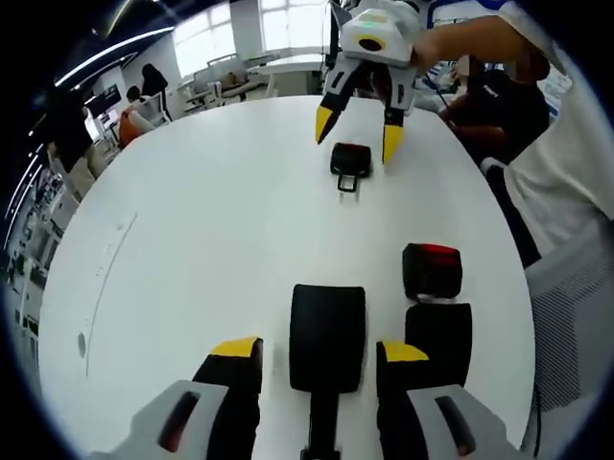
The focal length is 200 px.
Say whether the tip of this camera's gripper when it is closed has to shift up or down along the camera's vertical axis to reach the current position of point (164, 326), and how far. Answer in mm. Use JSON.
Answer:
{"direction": "down", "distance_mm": 21}

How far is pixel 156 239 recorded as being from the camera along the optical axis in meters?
0.20

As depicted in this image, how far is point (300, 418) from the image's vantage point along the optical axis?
108 millimetres

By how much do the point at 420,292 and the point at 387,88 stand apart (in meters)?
0.25

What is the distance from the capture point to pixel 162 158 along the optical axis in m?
0.32

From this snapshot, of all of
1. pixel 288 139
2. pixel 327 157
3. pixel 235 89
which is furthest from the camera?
pixel 235 89

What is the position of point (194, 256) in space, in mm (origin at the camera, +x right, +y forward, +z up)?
(-127, 185, -13)

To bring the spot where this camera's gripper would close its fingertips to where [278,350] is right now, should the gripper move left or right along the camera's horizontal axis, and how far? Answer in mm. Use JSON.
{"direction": "left", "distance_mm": 31}

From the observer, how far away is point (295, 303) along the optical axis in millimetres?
131

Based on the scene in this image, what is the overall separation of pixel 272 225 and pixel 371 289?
0.11m

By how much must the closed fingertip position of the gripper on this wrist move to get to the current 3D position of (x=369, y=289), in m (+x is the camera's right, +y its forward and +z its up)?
(0.042, 0.047, 0.020)

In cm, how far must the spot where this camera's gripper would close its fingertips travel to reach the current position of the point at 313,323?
1.2

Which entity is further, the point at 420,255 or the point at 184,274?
the point at 184,274

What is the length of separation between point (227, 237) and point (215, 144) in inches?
9.33

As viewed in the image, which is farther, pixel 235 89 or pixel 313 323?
pixel 235 89

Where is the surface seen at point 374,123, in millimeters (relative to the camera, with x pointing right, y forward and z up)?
(115, 329, 234)

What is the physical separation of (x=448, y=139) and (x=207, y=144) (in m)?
0.49

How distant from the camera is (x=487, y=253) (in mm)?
172

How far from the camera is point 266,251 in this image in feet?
0.61

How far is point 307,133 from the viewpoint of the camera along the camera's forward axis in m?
0.30

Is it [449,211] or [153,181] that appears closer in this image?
[449,211]

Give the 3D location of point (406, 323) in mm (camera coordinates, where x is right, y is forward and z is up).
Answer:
(67, 131, -59)

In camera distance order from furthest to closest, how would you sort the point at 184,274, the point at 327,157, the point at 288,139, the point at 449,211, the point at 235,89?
the point at 235,89 → the point at 288,139 → the point at 327,157 → the point at 449,211 → the point at 184,274

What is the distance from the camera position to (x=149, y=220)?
219 millimetres

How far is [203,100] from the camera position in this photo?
215.6 centimetres

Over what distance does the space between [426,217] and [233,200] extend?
0.22 metres

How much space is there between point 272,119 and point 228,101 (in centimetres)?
228.5
